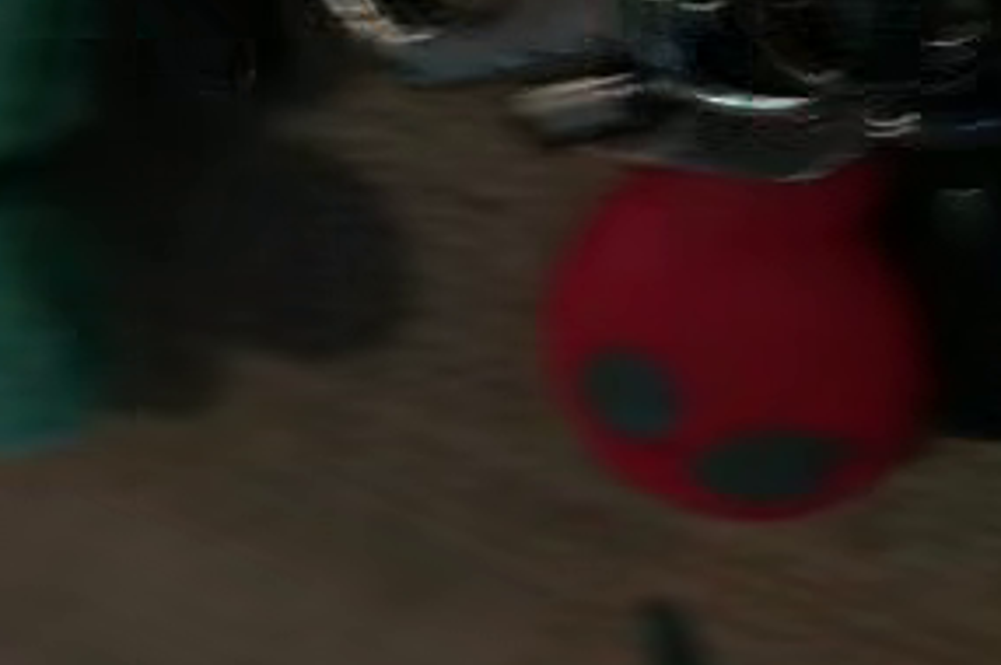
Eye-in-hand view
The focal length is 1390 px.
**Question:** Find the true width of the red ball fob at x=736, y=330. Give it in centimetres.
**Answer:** 3.6 centimetres

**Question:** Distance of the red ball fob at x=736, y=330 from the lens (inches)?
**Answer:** 4.9 inches

